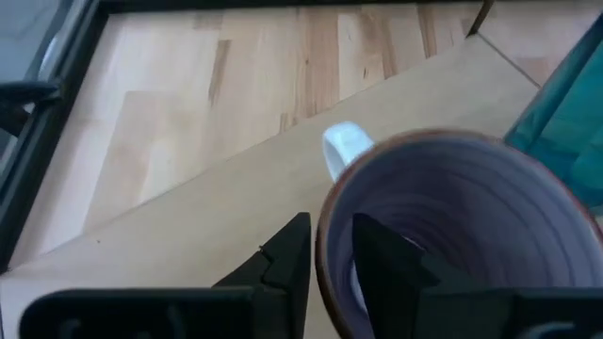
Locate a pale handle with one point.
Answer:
(345,147)

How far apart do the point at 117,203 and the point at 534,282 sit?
0.946ft

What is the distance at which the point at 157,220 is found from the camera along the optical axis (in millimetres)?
215

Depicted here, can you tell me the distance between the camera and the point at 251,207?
0.711 ft

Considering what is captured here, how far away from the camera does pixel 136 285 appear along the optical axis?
0.652ft

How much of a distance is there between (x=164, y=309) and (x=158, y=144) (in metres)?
0.279

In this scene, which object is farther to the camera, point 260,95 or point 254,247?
point 260,95

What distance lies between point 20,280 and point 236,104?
209 mm

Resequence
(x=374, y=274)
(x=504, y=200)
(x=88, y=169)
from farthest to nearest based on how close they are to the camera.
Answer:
(x=88, y=169)
(x=504, y=200)
(x=374, y=274)

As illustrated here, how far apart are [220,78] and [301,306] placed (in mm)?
289

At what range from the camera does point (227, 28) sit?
33.9 cm

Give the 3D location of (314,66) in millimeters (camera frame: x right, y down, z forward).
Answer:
(10, -109, 312)

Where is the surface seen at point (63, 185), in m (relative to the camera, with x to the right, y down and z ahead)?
(-0.216, 0.011, 0.271)

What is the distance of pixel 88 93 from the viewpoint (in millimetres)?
311

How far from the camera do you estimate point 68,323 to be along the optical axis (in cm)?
3.5

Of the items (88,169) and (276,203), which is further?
(88,169)

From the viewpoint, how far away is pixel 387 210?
0.132 metres

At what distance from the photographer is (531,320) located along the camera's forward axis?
1.40 inches
